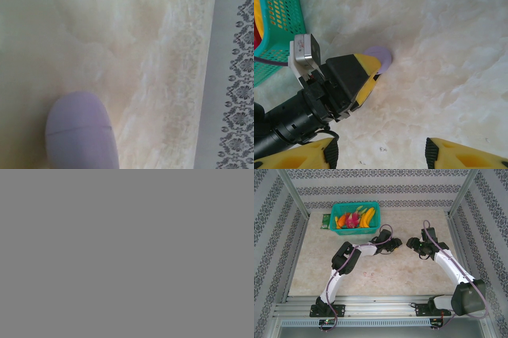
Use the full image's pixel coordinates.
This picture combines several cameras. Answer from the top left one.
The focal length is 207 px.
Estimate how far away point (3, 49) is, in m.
0.073
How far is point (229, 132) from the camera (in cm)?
46.9
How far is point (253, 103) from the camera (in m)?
0.443
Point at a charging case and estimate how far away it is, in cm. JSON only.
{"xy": [82, 150], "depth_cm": 7.0}
